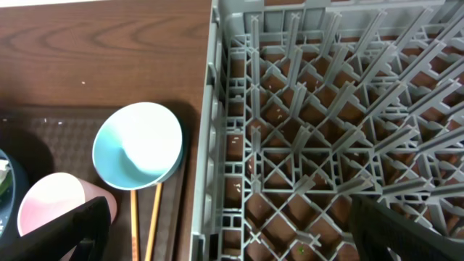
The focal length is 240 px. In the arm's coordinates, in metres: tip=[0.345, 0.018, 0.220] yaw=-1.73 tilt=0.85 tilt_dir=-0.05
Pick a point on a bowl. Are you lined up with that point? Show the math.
Bowl: at (138, 143)
Going straight down, the gripper lands at: (251, 226)
Offset right in the picture ≈ -0.165 m
Offset up in the picture ≈ 0.113 m
Picture right, in the arm's axes = (cos(yaw), sin(yaw)) = (cos(-1.73), sin(-1.73)) = (-0.159, -0.987)
Picture up, in the arm's axes = (-sin(yaw), cos(yaw)) = (0.987, -0.159)
Move = offset right × picture right + offset up × picture up = -0.165 × (-0.159, -0.987) + 0.113 × (0.987, -0.159) = (0.138, 0.145) m
New position = tip + move = (0.345, 0.018) + (0.138, 0.145) = (0.483, 0.163) m
Distance to move = √(0.138² + 0.145²) = 0.200 m
Lined up (within 0.02 m)? 0.200 ≥ 0.02, so no
